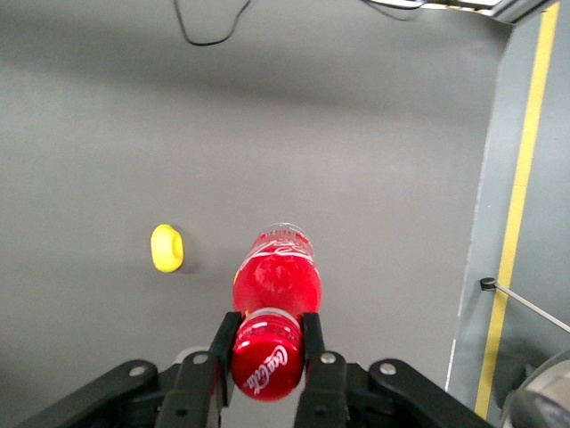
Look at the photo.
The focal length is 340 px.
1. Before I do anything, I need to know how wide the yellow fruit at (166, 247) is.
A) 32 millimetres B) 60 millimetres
B
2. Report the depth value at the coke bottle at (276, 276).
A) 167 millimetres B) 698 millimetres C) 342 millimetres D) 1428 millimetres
A
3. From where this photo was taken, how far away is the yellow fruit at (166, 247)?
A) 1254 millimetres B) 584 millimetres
B
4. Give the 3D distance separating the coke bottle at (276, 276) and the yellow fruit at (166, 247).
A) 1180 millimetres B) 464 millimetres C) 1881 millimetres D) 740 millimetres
B
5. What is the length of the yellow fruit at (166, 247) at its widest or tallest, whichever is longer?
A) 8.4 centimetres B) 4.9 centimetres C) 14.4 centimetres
A
